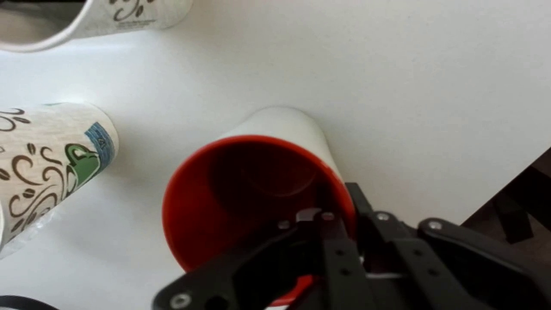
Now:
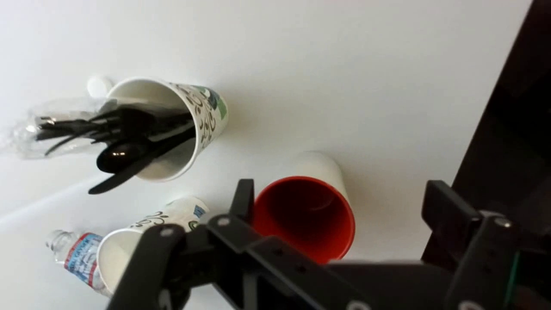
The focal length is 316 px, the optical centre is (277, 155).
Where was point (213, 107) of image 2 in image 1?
out of view
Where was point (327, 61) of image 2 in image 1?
out of view
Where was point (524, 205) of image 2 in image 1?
hidden
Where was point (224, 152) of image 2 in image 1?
[166, 58]
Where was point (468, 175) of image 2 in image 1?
hidden
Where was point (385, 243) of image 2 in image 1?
hidden
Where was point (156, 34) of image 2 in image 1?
out of view
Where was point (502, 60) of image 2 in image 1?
out of view
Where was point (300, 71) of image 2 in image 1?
out of view
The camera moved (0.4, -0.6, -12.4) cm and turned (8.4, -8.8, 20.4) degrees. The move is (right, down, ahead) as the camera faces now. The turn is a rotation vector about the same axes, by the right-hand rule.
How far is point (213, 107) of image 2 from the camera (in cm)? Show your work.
Match in image 1: out of view, so can't triangulate
Depth by eye: about 30.6 cm
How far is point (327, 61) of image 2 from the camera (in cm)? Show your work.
Match in image 1: out of view, so can't triangulate
Depth by eye: about 32.4 cm
